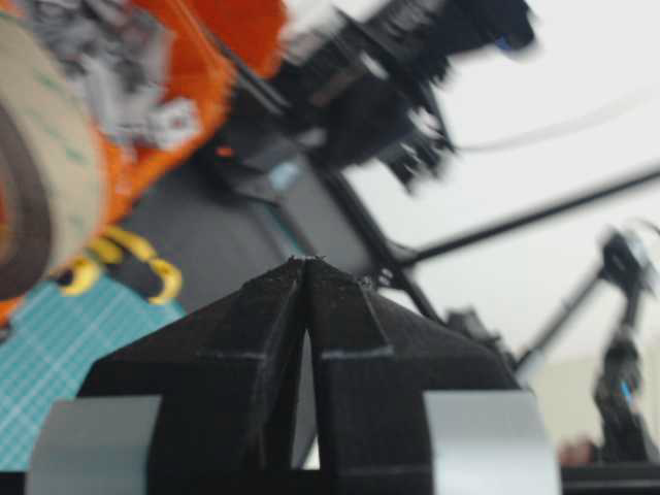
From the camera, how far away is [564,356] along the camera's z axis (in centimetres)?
202.7

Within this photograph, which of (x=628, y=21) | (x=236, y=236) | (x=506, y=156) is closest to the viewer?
(x=236, y=236)

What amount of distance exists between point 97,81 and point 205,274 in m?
0.422

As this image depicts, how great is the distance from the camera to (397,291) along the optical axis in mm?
1012

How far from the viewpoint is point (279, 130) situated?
72.9 centimetres

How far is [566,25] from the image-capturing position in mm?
1198

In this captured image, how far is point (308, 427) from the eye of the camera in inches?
29.90

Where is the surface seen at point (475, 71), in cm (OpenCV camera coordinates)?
(33.2, -35.9, 136.9)

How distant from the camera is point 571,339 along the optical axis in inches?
79.35

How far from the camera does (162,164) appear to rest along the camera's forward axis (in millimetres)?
350

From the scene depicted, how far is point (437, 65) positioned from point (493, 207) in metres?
1.279

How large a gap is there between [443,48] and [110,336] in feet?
1.232

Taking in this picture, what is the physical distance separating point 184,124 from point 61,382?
0.956 feet

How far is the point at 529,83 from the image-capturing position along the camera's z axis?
52.46 inches

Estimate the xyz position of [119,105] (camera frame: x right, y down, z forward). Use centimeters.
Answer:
(-9.4, -6.6, 31.2)

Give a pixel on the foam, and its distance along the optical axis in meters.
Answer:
[41,197], 0.203 meters

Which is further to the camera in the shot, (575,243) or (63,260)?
(575,243)

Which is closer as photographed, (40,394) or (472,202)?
(40,394)
